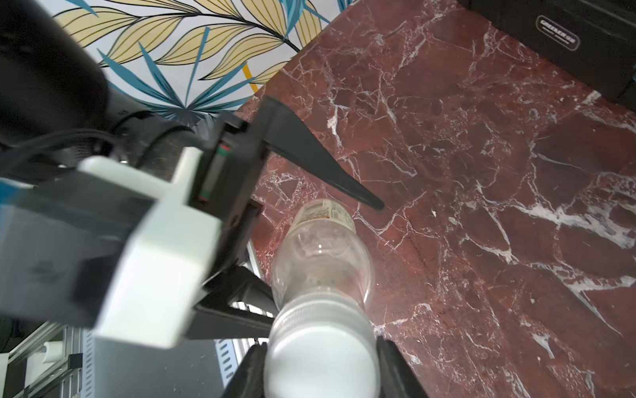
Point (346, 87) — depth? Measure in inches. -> about 20.9 in
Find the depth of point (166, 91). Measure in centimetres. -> about 63.7 cm
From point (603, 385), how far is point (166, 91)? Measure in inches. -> about 33.5 in
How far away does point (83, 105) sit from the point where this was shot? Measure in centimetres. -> about 12.9 cm
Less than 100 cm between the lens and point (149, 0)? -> yes
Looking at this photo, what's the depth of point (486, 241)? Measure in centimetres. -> about 34.4 cm
